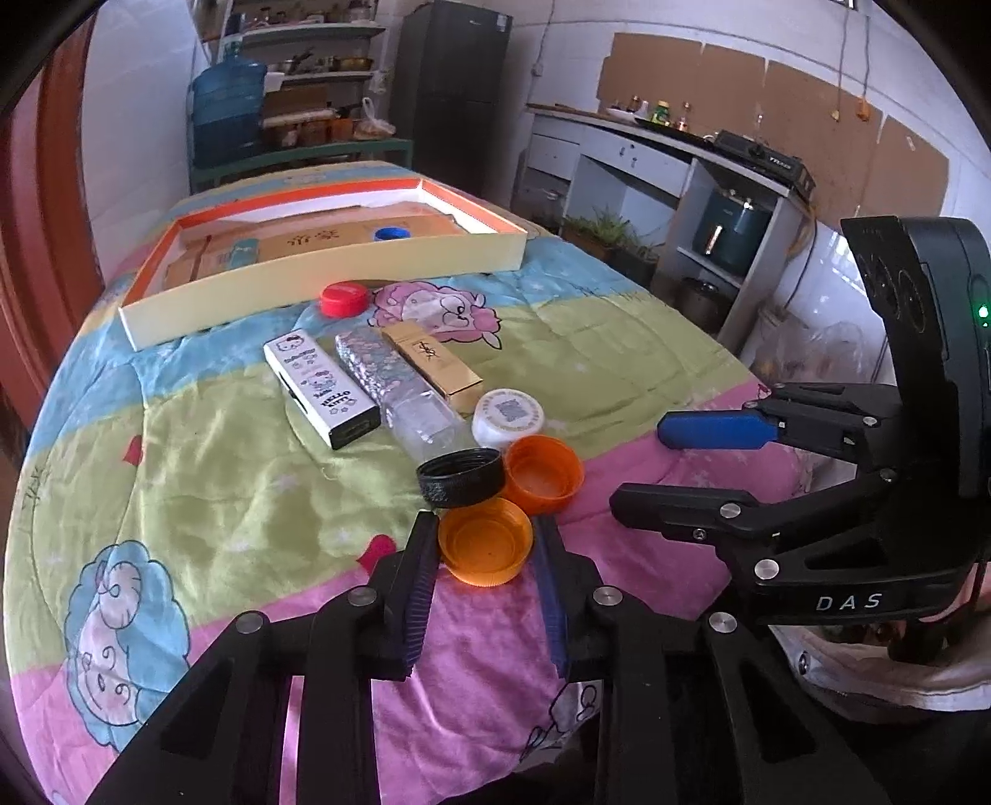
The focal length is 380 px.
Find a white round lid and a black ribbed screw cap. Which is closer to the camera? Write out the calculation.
White round lid: pixel (508, 417), depth ≈ 15.6 cm
Black ribbed screw cap: pixel (460, 477), depth ≈ 11.9 cm
Compare the depths: 11.9 < 15.6
Closer: black ribbed screw cap
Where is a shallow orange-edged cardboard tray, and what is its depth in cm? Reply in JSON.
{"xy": [323, 269], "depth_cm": 21.0}
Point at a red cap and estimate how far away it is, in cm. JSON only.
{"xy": [344, 299], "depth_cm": 20.7}
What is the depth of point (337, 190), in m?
0.352
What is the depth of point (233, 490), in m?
0.123
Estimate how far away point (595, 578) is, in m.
0.089
